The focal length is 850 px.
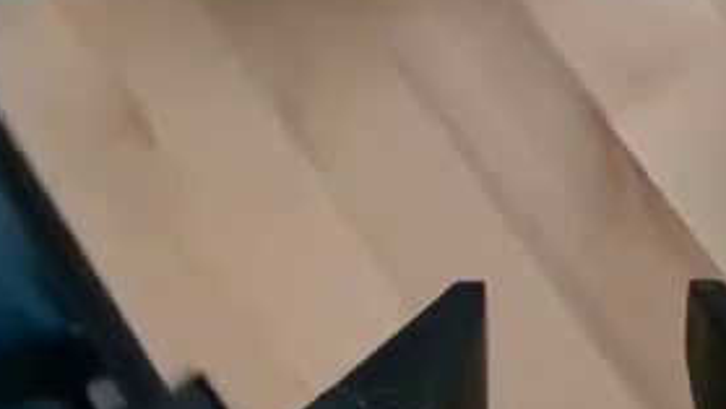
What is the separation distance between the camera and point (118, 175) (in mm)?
352

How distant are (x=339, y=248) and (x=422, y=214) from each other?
35mm

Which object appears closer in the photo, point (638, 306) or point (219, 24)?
point (638, 306)

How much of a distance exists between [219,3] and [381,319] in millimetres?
130

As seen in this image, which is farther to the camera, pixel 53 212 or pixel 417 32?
pixel 53 212

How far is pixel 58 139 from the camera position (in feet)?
1.207

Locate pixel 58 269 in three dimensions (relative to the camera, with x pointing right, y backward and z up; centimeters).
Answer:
(-11.9, -36.5, -2.6)

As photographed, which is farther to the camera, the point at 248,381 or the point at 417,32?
the point at 248,381

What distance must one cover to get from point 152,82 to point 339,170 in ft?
0.294

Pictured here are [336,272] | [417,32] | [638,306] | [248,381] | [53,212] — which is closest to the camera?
[638,306]

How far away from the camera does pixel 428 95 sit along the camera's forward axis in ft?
0.923

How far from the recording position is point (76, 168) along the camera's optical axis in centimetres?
36.3

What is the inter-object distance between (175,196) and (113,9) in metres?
0.079

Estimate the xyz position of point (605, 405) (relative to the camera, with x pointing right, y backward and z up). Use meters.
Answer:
(0.075, -0.256, -0.063)

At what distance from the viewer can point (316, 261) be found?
30.7 centimetres

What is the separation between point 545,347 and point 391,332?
5.5 centimetres

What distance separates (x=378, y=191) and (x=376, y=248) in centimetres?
2.0

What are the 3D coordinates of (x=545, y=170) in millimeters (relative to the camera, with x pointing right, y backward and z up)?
(58, -262, 11)

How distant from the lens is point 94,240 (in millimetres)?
360

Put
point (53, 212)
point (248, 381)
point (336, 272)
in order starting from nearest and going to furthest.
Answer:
point (336, 272) → point (248, 381) → point (53, 212)

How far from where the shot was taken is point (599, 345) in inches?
10.07

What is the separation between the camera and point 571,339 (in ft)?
0.854

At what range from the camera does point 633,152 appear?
0.808 ft
